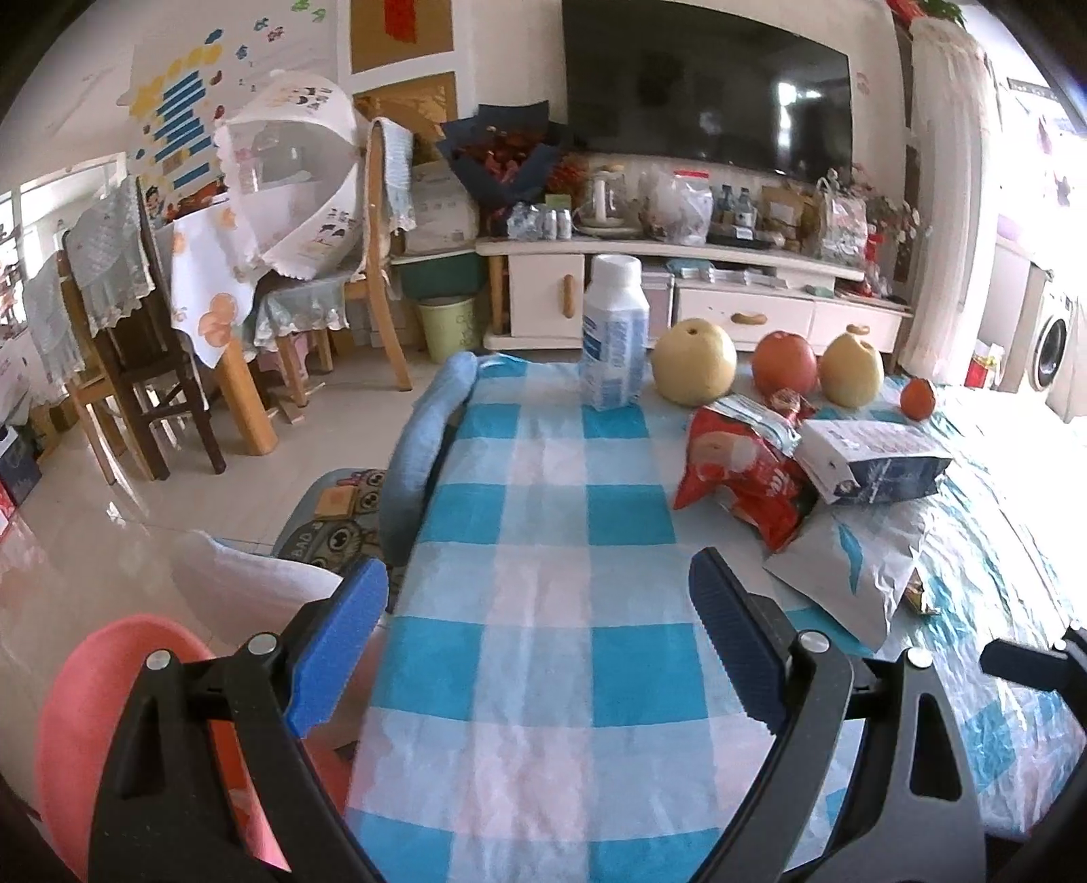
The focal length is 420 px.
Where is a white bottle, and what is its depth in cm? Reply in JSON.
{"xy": [615, 333], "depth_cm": 33.0}
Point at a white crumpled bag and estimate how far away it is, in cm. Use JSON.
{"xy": [849, 564], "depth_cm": 18.7}
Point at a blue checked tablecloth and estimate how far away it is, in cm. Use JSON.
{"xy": [543, 517], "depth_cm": 27.2}
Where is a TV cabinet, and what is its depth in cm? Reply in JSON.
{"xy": [679, 299], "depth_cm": 126.6}
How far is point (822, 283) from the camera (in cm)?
123.3
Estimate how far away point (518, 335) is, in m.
1.38
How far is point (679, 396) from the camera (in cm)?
36.7
